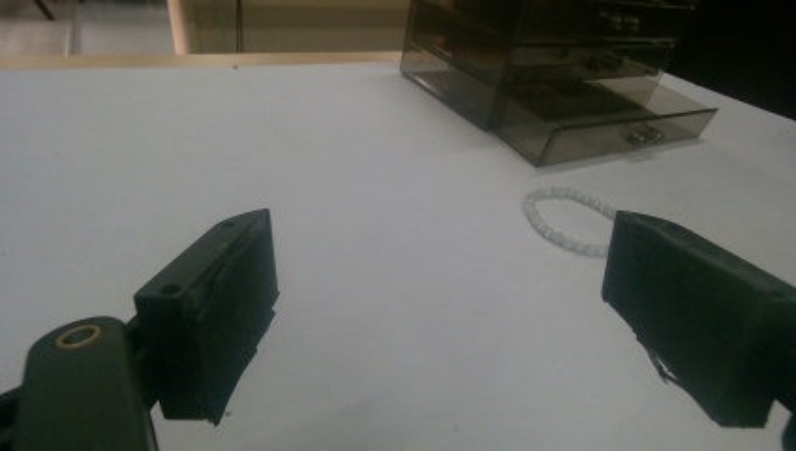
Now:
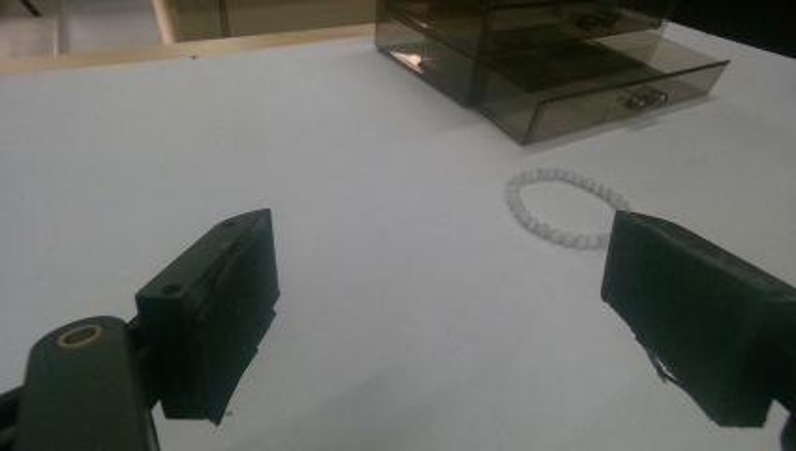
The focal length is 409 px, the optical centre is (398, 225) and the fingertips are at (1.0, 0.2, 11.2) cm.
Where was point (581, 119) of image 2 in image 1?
[588, 148]
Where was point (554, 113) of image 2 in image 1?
[566, 141]
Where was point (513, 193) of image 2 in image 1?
[530, 205]
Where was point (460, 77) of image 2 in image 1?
[481, 104]
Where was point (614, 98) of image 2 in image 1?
[617, 133]
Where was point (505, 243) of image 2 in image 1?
[525, 246]
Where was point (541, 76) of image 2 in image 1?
[553, 108]
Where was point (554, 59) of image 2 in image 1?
[563, 95]
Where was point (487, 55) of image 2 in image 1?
[506, 86]
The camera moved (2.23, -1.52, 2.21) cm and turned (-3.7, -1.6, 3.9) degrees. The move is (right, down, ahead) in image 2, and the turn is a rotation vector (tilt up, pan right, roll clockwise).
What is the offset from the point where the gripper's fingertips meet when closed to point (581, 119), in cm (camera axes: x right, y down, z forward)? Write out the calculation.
Match in image 1: (588, 148)
Lens distortion: small
Corrected for the turn = (588, 148) rotated by (3.7, 1.6, -3.9) degrees = (598, 105)
Disparity in x = 598 - 581 = 17 px
Pixels from centre = 598 - 398 = 200 px
Depth = (focal length * move right - pixels from centre * move ahead) / disparity = (409 * 2.23 - 200 * 2.21) / 17 = (912.07 - 442) / 17 = 470.07 / 17 = 27.7 cm
Right of the camera = (x - centre x) * depth / focal length = (581 - 398) * 27.7 / 409 = 12.4 cm
Down from the camera = (y - centre y) * depth / focal length = (119 - 225) * 27.7 / 409 = -7.2 cm
From the fingertips = (right, down, depth) - fingertips = (12.4, -7.2, 27.7) - (1.0, 0.2, 11.2) = (11.4, -7.4, 16.5) cm
Between the fingers? no
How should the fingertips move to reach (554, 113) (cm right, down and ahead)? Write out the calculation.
Match in image 1: (566, 141)
Lens distortion: small
Corrected for the turn = (566, 141) rotated by (3.7, 1.6, -3.9) degrees = (575, 100)
Disparity in x = 575 - 554 = 21 px
Pixels from centre = 575 - 398 = 177 px
Depth = (focal length * move right - pixels from centre * move ahead) / disparity = (409 * 2.23 - 177 * 2.21) / 21 = (912.07 - 391.17) / 21 = 520.9 / 21 = 24.8 cm
Right of the camera = (x - centre x) * depth / focal length = (554 - 398) * 24.8 / 409 = 9.5 cm
Down from the camera = (y - centre y) * depth / focal length = (113 - 225) * 24.8 / 409 = -6.8 cm
From the fingertips = (right, down, depth) - fingertips = (9.5, -6.8, 24.8) - (1.0, 0.2, 11.2) = (8.5, -7.0, 13.6) cm
Between the fingers? no
